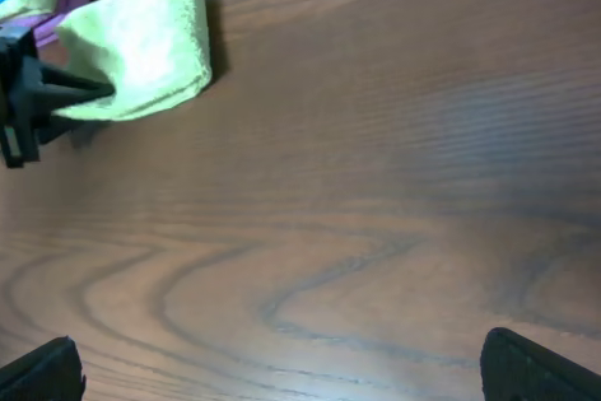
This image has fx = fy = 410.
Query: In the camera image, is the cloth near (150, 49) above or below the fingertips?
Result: above
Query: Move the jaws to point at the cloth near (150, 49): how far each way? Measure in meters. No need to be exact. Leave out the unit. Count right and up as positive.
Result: (-0.11, +0.05)
